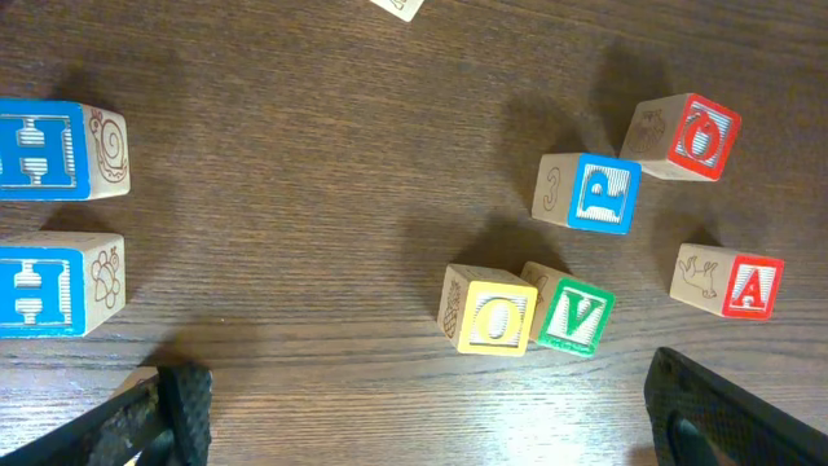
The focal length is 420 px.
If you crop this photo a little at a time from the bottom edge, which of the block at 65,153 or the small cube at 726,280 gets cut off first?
the small cube
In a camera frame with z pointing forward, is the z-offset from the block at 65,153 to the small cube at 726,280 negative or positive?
positive
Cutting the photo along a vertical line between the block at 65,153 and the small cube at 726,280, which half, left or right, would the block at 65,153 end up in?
left
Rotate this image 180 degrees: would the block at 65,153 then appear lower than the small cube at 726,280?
yes
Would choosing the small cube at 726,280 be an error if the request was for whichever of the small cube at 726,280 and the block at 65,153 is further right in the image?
no
